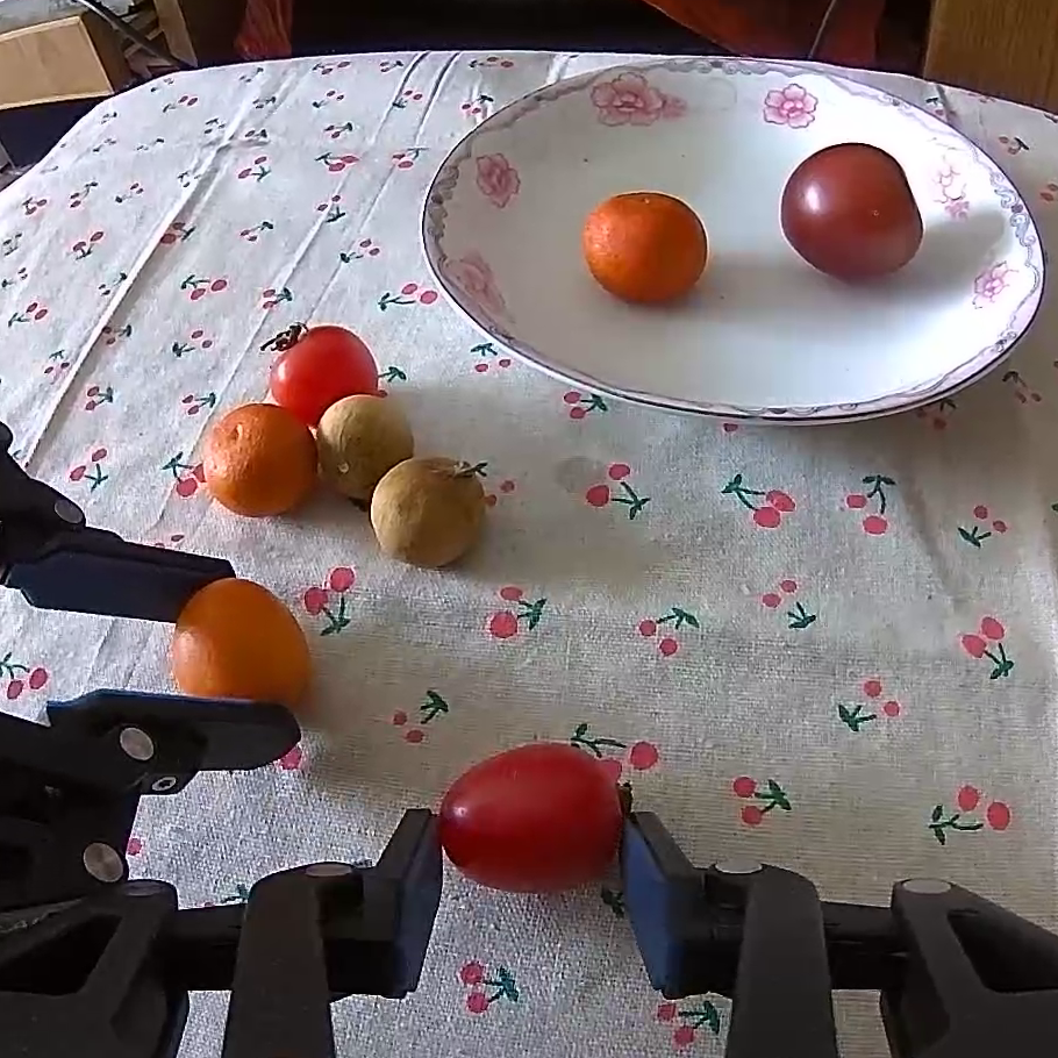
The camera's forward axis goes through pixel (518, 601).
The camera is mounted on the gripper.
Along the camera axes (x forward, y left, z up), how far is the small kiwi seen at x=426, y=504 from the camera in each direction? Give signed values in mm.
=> (192, 25, 27)
